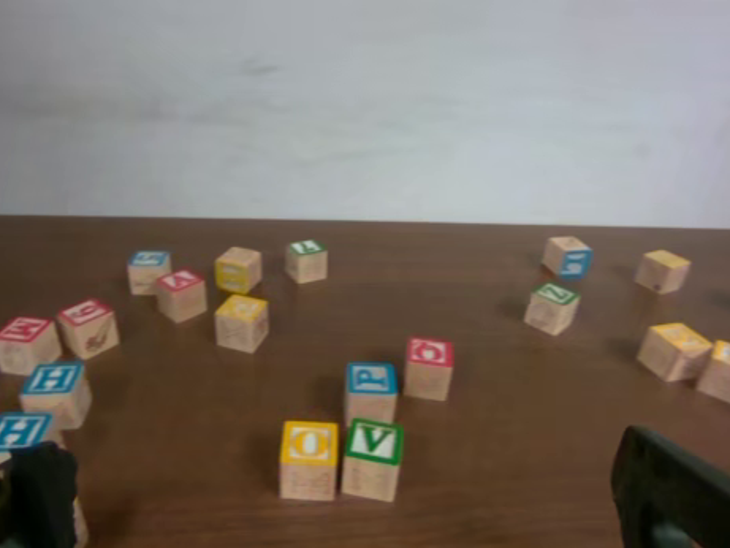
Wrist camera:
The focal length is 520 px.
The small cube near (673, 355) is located 38 centimetres from the end effector's fingertips.
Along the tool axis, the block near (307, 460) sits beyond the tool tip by 13 centimetres.
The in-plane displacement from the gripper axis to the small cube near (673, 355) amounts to 26 centimetres right and 14 centimetres down.
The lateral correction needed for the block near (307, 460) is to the left.
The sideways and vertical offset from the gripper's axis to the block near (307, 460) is 1 centimetre left and 13 centimetres down.
